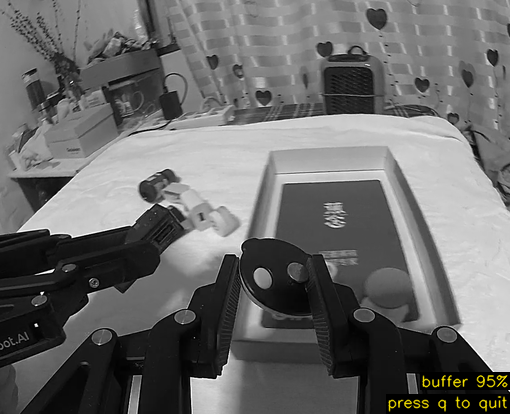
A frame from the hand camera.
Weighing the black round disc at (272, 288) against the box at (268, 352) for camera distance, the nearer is the black round disc.
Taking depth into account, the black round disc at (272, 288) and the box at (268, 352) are 74 mm apart.
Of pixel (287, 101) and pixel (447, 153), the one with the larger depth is pixel (287, 101).
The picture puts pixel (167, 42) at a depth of 875 mm.
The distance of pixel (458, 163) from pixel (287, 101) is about 552 mm.
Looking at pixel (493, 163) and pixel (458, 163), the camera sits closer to pixel (458, 163).
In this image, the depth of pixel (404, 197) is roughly 244 mm.
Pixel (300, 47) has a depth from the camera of 659 mm.
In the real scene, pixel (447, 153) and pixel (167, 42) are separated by 981 mm, point to point.
